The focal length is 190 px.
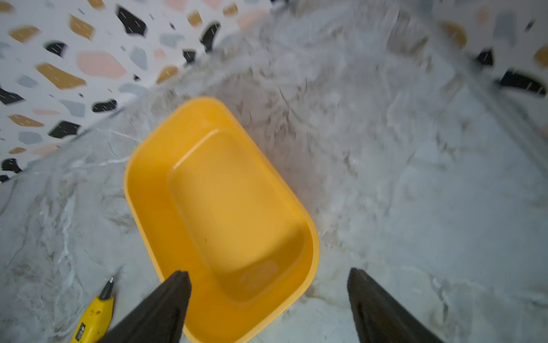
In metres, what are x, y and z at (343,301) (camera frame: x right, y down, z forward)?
(0.082, 0.136, 0.214)

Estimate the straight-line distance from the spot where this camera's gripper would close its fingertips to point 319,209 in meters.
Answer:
0.158

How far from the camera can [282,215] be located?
24.9cm

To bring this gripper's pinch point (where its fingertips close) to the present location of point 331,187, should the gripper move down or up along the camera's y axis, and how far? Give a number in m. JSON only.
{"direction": "up", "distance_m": 0.031}

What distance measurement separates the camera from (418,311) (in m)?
0.197

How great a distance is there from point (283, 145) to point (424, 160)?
17.0 cm

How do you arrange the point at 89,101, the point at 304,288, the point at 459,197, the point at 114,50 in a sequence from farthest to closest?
the point at 89,101 → the point at 114,50 → the point at 459,197 → the point at 304,288

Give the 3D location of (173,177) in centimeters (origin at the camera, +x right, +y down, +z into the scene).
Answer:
(-15.3, 1.0, 30.4)

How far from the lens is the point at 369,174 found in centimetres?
23.5

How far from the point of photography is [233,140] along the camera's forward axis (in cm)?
29.1

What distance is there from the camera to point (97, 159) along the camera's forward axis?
35.4 cm

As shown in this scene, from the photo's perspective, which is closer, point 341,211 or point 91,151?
point 341,211

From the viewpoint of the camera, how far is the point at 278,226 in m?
0.248

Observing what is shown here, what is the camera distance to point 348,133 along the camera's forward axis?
0.826 feet

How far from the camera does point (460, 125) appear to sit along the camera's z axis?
0.222 meters

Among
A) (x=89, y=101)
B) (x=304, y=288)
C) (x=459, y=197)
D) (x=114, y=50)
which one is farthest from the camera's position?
(x=89, y=101)

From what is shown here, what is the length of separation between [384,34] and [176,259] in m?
0.393

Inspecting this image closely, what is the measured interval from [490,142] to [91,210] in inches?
22.63

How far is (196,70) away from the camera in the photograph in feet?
1.122

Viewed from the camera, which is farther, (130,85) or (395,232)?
(130,85)

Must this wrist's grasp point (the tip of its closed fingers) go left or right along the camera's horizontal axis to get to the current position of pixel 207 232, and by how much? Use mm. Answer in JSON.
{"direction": "left", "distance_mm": 88}

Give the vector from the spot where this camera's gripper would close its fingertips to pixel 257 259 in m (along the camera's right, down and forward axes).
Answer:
(-0.017, 0.056, 0.150)

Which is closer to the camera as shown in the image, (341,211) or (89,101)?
(341,211)

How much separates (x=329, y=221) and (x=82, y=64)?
17.09 inches

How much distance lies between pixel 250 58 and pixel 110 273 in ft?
1.266

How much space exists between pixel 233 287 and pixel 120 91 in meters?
0.386

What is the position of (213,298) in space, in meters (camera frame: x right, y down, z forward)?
(-0.070, 0.147, 0.236)
